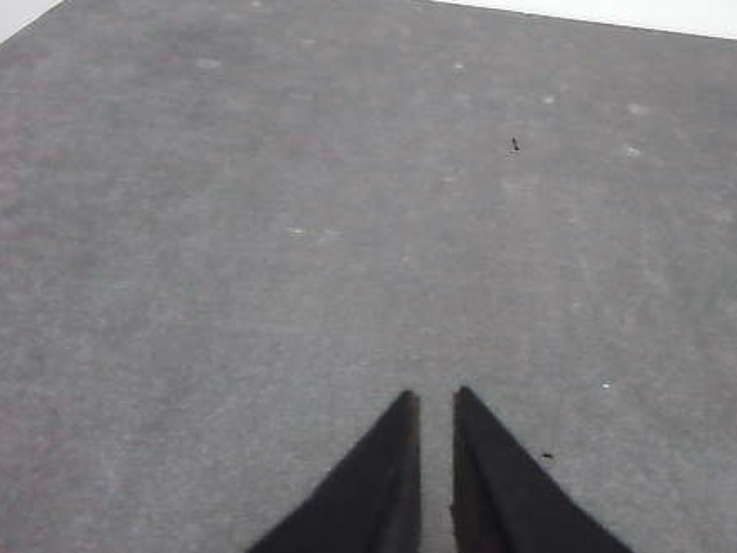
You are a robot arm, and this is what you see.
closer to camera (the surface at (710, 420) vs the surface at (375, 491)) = The surface at (375, 491)
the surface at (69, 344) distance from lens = 30.0 centimeters
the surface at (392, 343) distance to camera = 31.2 centimeters
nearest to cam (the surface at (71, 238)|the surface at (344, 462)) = The surface at (344, 462)
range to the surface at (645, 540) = 24.5 centimeters
